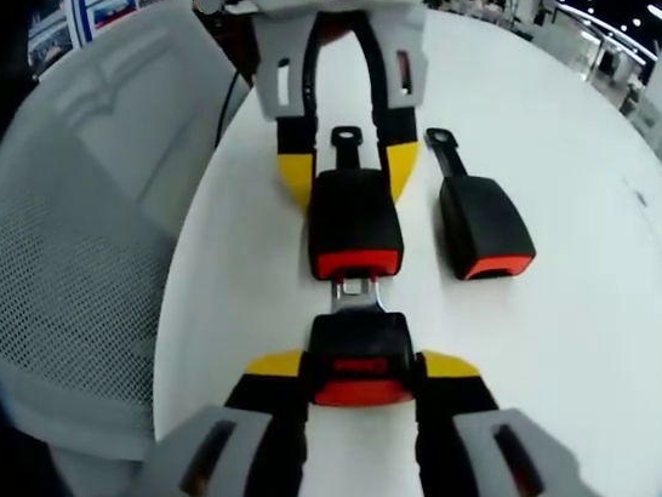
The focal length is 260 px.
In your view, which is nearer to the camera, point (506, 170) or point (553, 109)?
point (506, 170)

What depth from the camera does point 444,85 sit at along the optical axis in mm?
280

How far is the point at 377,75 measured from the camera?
119mm

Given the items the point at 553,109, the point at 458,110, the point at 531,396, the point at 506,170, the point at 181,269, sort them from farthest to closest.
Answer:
1. the point at 553,109
2. the point at 458,110
3. the point at 506,170
4. the point at 181,269
5. the point at 531,396

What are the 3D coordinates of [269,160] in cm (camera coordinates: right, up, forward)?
(-5.4, 7.5, 20.9)

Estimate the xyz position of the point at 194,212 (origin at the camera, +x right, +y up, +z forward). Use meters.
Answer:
(-0.111, 0.028, 0.186)

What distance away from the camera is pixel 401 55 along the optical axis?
10.5cm

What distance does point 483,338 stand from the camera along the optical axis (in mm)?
124

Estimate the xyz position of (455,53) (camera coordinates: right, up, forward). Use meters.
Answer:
(0.252, 0.411, 0.376)

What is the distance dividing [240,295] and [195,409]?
7.9cm

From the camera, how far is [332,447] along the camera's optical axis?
0.338 ft

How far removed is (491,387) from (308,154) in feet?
0.562

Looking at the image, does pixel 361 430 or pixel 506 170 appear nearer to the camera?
pixel 361 430

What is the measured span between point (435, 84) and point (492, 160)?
16.8cm

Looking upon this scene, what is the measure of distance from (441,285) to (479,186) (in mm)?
73

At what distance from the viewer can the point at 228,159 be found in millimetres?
216

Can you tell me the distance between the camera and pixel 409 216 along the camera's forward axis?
0.170 meters

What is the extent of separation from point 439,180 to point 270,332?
6.49 inches

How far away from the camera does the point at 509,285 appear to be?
0.137m

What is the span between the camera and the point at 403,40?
9.8cm

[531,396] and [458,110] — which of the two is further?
[458,110]

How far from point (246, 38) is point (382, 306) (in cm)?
16.9

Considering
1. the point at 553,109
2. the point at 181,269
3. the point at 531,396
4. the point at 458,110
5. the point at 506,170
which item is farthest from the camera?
the point at 553,109
